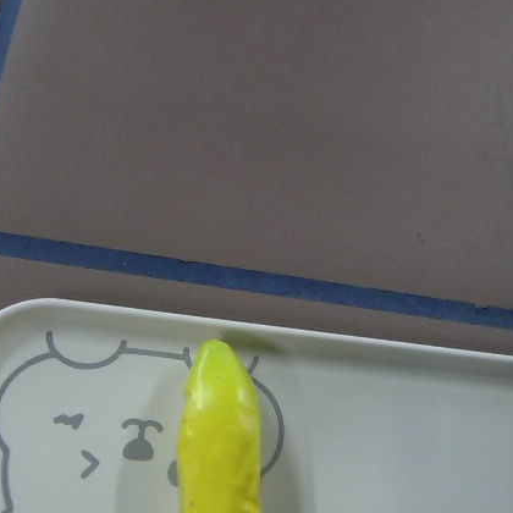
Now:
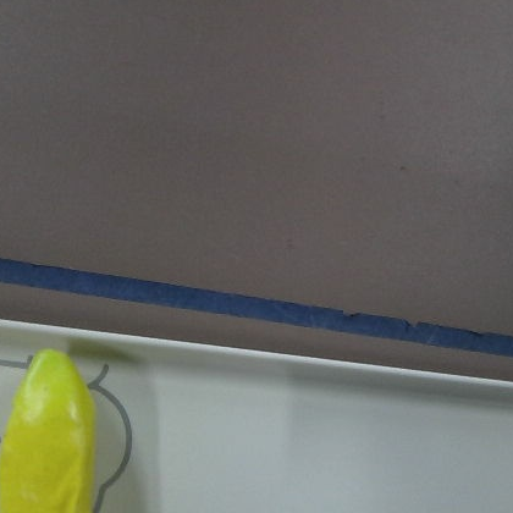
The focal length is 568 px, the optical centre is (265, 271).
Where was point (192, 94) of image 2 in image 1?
[319, 95]
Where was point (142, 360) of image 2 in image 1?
[288, 351]
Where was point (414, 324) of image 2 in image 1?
out of view
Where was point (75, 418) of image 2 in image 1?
[248, 404]
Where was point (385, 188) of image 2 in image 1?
[508, 183]
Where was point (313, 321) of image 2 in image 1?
[446, 314]
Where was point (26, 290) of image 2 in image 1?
[176, 284]
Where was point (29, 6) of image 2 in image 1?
[163, 14]
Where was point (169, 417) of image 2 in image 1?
[316, 406]
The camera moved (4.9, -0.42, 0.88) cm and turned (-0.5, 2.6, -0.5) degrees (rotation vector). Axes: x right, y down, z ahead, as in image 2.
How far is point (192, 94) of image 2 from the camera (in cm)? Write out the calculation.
Same point in image 1: (319, 95)
Lens distortion: small
Without the rotation = (319, 95) rotated by (0.5, -2.6, 0.5) degrees = (295, 91)
Disparity in x = 295 − 192 = 103 px
Pixels from centre = 295 − 265 = 30 px
Depth = (focal length × move right − pixels from centre × move ahead) / disparity = (568 × 4.9 − 30 × 0.88) / 103 = (2783.2 − 26.4) / 103 = 2756.8 / 103 = 26.8 cm
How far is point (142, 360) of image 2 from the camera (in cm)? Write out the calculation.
Same point in image 1: (288, 351)
Lens distortion: small
Without the rotation = (288, 351) rotated by (0.5, -2.6, 0.5) degrees = (262, 346)
Disparity in x = 262 − 142 = 120 px
Pixels from centre = 262 − 265 = -3 px
Depth = (focal length × move right − pixels from centre × move ahead) / disparity = (568 × 4.9 − (-3) × 0.88) / 120 = (2783.2 − (-2.64)) / 120 = 2785.84 / 120 = 23.2 cm
